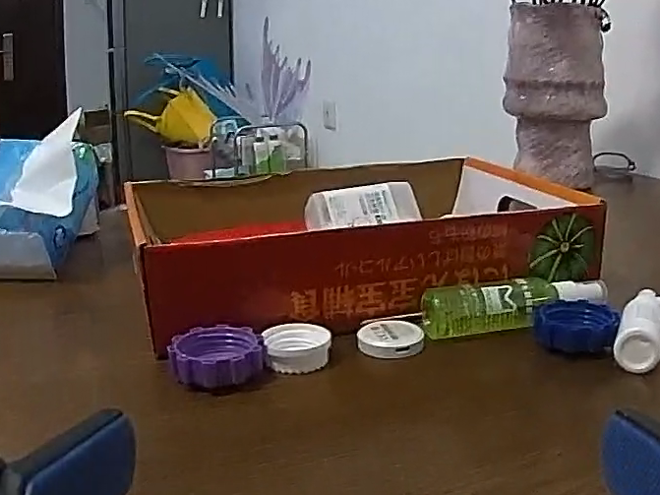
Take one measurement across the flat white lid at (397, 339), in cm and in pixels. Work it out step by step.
Actual span ≈ 4.1 cm
Endpoints: (356, 339), (424, 339)
Span in pixels = 424 - 356 = 68 px
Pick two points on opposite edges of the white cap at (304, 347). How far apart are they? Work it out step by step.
Actual span ≈ 3.7 cm
Endpoints: (265, 351), (331, 346)
Span in pixels = √((331 - 265)² + (351 - 346)²) = 66 px
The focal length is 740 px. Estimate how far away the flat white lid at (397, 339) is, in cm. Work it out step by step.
Distance = focal length × actual span / span in pixels = 740 × 4.1 / 68 = 44.6 cm
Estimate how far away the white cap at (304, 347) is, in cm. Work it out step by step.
Distance = focal length × actual span / span in pixels = 740 × 3.7 / 66 = 41.5 cm
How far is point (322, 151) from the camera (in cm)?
234.7
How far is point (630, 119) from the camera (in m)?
1.08
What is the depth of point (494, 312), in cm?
45.4
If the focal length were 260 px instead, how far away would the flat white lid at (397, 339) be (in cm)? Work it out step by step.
Distance = focal length × actual span / span in pixels = 260 × 4.1 / 68 = 15.7 cm
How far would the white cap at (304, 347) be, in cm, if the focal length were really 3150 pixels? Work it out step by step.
Distance = focal length × actual span / span in pixels = 3150 × 3.7 / 66 = 176.6 cm
